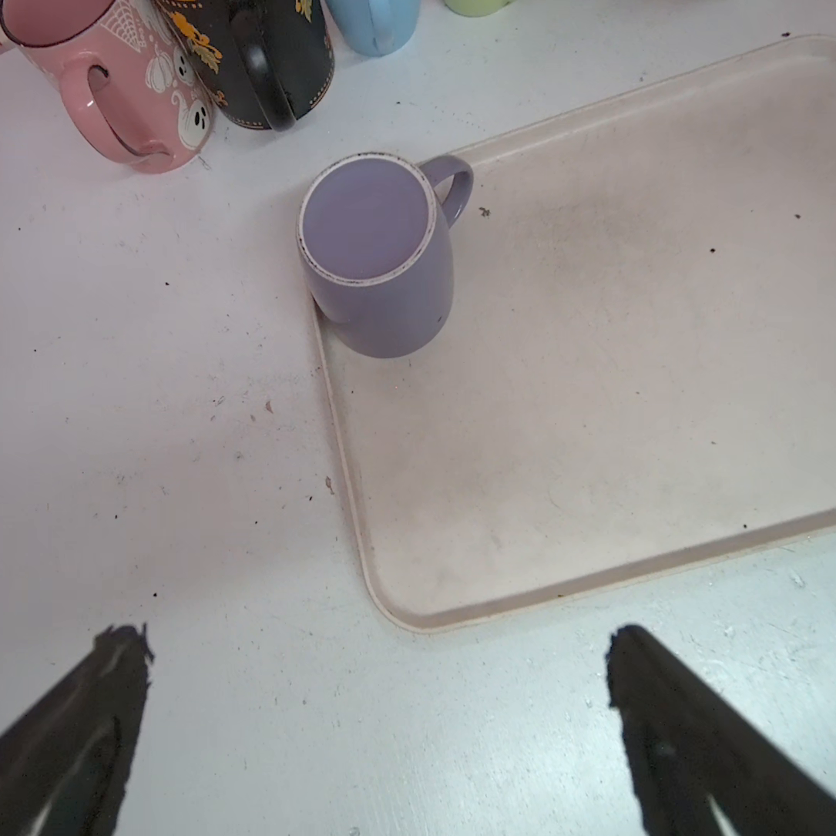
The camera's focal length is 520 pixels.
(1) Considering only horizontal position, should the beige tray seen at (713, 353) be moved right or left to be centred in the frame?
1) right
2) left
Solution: 2)
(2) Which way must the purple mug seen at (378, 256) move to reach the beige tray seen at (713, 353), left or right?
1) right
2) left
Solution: 1)
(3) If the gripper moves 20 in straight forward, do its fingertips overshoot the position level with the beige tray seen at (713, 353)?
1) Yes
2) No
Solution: 1)
